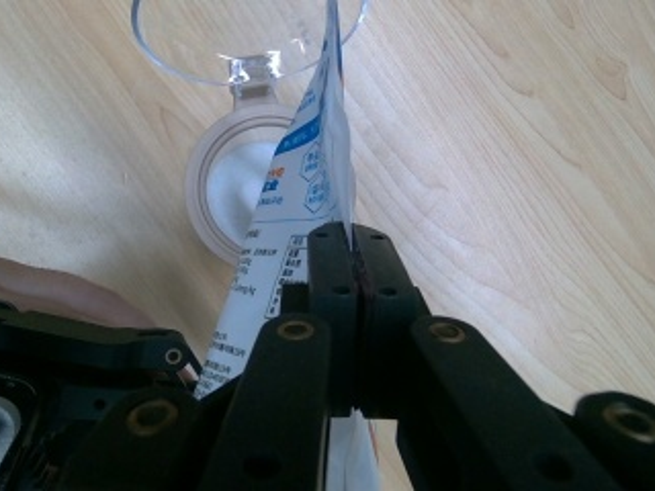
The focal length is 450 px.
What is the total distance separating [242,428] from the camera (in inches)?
2.07

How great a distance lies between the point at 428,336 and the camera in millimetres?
74

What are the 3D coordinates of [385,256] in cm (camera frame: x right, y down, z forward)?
(1.3, 0.2, 9.8)

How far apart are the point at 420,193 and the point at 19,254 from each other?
0.869 feet

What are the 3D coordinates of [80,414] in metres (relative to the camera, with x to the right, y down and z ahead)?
(-0.073, 0.050, 0.129)

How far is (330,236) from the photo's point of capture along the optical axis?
0.380 feet

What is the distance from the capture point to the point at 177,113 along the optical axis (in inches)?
11.21

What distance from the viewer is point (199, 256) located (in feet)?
0.945

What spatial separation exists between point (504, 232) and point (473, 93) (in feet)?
0.335

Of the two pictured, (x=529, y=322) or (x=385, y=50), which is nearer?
(x=385, y=50)

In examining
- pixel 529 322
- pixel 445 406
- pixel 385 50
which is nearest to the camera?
pixel 445 406

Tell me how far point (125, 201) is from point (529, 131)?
286mm

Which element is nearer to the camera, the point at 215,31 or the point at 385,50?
the point at 215,31

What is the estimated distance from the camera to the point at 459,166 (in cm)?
32.0

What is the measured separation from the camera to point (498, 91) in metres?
0.325

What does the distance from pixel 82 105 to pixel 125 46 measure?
0.047 metres

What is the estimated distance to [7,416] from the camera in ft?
0.353

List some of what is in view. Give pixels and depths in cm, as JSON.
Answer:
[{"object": "round white lid", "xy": [234, 185], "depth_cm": 20.5}]
